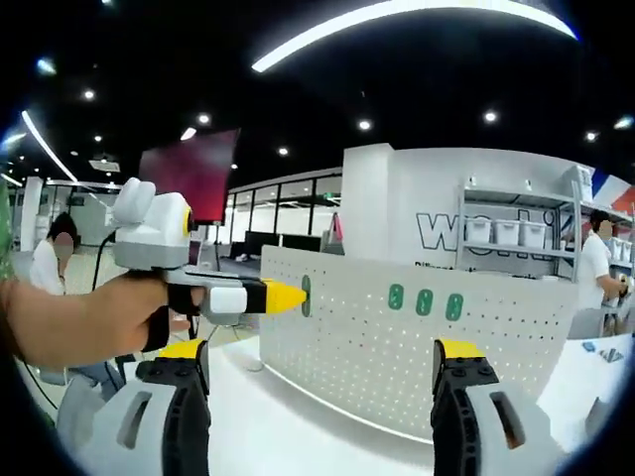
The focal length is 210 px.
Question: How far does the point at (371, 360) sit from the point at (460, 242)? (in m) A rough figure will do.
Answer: 1.8 metres

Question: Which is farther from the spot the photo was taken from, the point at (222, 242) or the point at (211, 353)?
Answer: the point at (222, 242)

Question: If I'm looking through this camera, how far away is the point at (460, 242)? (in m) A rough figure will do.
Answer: 1.7 metres

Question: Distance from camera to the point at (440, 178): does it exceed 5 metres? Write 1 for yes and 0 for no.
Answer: 0

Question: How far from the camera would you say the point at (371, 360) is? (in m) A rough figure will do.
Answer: 0.4 metres

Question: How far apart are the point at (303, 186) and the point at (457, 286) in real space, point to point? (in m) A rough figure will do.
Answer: 4.4 metres

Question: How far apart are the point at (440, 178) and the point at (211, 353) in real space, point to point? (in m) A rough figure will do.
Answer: 2.9 metres

